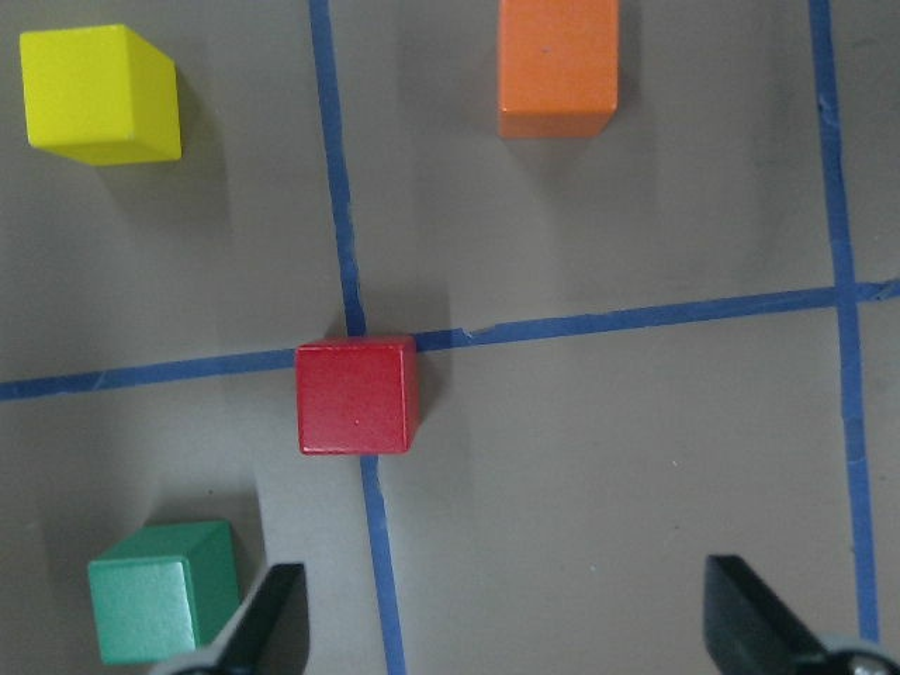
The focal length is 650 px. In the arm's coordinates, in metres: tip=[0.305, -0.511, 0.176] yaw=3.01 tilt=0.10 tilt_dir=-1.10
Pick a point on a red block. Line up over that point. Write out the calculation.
Red block: pixel (357, 383)
Where the gripper would land: (497, 447)
Offset right in the image ≈ -0.060 m
Offset up in the image ≈ 0.037 m
Image right, in the arm's axes = (cos(yaw), sin(yaw)) = (cos(3.01), sin(3.01)) = (-0.991, 0.131)
Image up, in the arm's axes = (-sin(yaw), cos(yaw)) = (-0.131, -0.991)
Move = offset right × image right + offset up × image up = -0.060 × (-0.991, 0.131) + 0.037 × (-0.131, -0.991) = (0.055, -0.045) m
New position = tip + move = (0.305, -0.511) + (0.055, -0.045) = (0.360, -0.556) m
Distance to move = √(0.055² + (-0.045)²) = 0.071 m
Lined up before the move (within 0.02 m)? 0.071 ≥ 0.02, so no
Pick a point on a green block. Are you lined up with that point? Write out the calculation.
Green block: pixel (163, 587)
Where the gripper would land: (497, 447)
Offset right in the image ≈ -0.152 m
Offset up in the image ≈ -0.054 m
Image right, in the arm's axes = (cos(yaw), sin(yaw)) = (cos(3.01), sin(3.01)) = (-0.991, 0.131)
Image up, in the arm's axes = (-sin(yaw), cos(yaw)) = (-0.131, -0.991)
Move = offset right × image right + offset up × image up = -0.152 × (-0.991, 0.131) + (-0.054) × (-0.131, -0.991) = (0.158, 0.034) m
New position = tip + move = (0.305, -0.511) + (0.158, 0.034) = (0.463, -0.477) m
Distance to move = √(0.158² + 0.034²) = 0.162 m
Lined up (within 0.02 m)? 0.162 ≥ 0.02, so no
